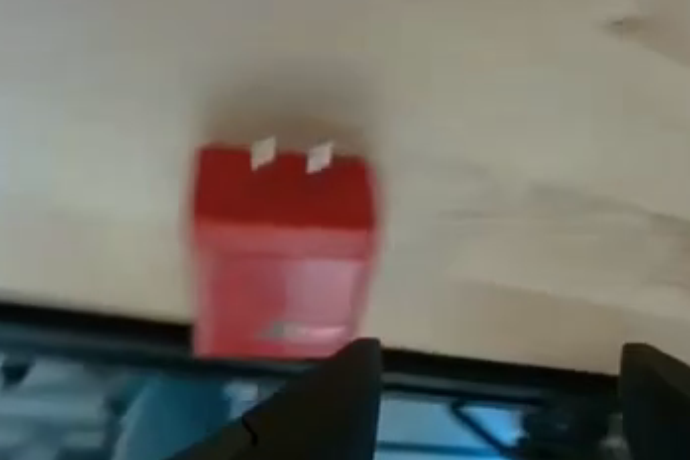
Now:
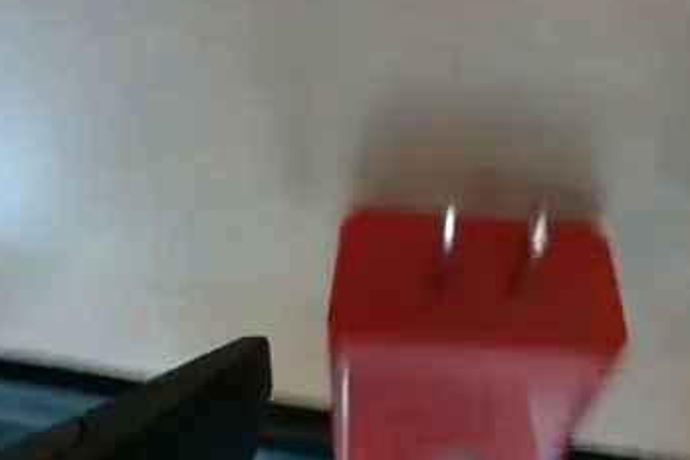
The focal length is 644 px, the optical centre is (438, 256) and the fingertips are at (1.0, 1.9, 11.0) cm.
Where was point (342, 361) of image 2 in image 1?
[202, 251]
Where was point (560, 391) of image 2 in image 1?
[343, 268]
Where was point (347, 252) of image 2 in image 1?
[197, 172]
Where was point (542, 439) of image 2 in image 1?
[341, 310]
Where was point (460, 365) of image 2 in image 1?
[279, 247]
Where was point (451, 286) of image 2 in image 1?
[270, 192]
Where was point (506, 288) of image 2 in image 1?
[305, 194]
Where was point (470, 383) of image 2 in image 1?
[286, 262]
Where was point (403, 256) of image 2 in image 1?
[237, 173]
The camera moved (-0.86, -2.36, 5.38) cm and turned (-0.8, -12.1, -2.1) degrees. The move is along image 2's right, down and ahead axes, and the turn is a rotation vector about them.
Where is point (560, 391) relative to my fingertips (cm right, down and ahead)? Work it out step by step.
Same point in image 1: (343, 268)
Lens distortion: small
With the camera's turn undone = (343, 268) rotated by (0.8, 12.1, 2.1) degrees = (480, 258)
Disparity in y = 258 - 391 = -133 px
Pixels from centre = 258 - 256 = 2 px
Depth = (focal length * move down - pixels from centre * move ahead) / disparity = (644 * (-2.36) - 2 * 5.38) / (-133) = (-1519.84 - 10.76) / (-133) = -1530.6 / (-133) = 11.5 cm
Right of the camera = (x - centre x) * depth / focal length = (560 - 438) * 11.5 / 644 = 2.2 cm
Down from the camera = (y - centre y) * depth / focal length = (391 - 256) * 11.5 / 644 = 2.4 cm
Offset = (right, down, depth) - fingertips = (2.2, 2.4, 11.5) - (1.0, 1.9, 11.0) = (1.2, 0.5, 0.5) cm
Between the fingers? yes
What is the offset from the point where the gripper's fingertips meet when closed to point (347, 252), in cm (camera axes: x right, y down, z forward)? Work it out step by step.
Same point in image 1: (197, 172)
Lens distortion: small
With the camera's turn undone = (197, 172) rotated by (0.8, 12.1, 2.1) degrees = (346, 162)
Disparity in y = 162 - 252 = -90 px
Pixels from centre = 162 - 256 = -94 px
Depth = (focal length * move down - pixels from centre * move ahead) / disparity = (644 * (-2.36) - (-94) * 5.38) / (-90) = (-1519.84 - (-505.72)) / (-90) = -1014.12 / (-90) = 11.3 cm
Right of the camera = (x - centre x) * depth / focal length = (347 - 438) * 11.3 / 644 = -1.6 cm
Down from the camera = (y - centre y) * depth / focal length = (252 - 256) * 11.3 / 644 = -0.1 cm
Offset = (right, down, depth) - fingertips = (-1.6, -0.1, 11.3) - (1.0, 1.9, 11.0) = (-2.6, -2.0, 0.3) cm
Between the fingers? maybe
